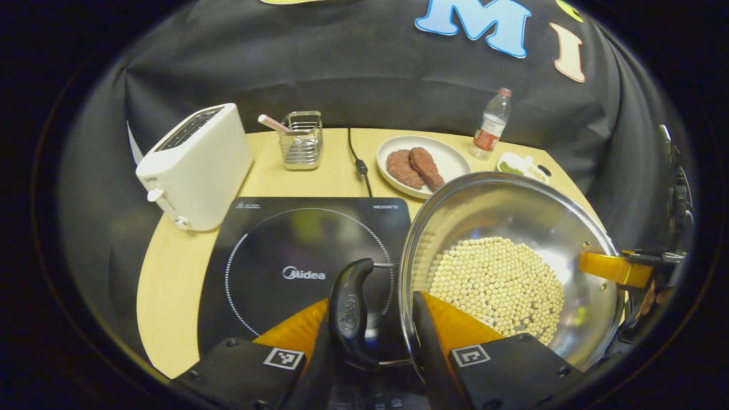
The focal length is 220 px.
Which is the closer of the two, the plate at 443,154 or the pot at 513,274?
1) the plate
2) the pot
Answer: 2)
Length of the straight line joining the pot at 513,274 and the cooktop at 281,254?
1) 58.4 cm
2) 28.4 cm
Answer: 2)
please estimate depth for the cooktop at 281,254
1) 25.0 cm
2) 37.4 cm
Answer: 1)
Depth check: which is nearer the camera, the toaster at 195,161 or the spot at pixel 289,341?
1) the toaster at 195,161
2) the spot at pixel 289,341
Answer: 2)
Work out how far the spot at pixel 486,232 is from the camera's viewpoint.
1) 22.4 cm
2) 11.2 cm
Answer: 1)
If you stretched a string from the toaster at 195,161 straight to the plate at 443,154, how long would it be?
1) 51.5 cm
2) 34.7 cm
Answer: 1)
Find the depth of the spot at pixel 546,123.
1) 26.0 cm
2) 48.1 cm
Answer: 2)
